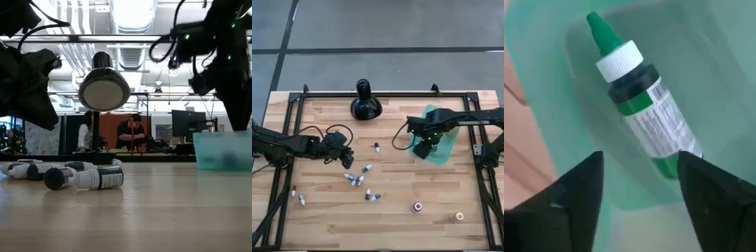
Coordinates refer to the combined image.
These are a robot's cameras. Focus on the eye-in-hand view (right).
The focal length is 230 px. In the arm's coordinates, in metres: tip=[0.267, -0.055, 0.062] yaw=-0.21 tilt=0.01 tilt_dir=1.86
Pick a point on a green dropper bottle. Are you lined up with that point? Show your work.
Green dropper bottle: at (639, 98)
Where the gripper would land: (637, 116)
Error right in the image ~ -0.002 m
Error up in the image ~ 0.026 m
Image right, in the arm's axes = (cos(yaw), sin(yaw)) = (cos(-0.21), sin(-0.21)) = (0.978, -0.208)
Image up, in the arm's axes = (-sin(yaw), cos(yaw)) = (0.208, 0.978)
Move = error right * image right + error up * image up = -0.002 * (0.978, -0.208) + 0.026 * (0.208, 0.978) = (0.003, 0.026) m
Goal = tip + move = (0.267, -0.055) + (0.003, 0.026) = (0.270, -0.029) m
Length of the move = sqrt(0.003**2 + 0.026**2) = 0.026 m
Lined up (within 0.02 m)? 0.026 >= 0.02, so no
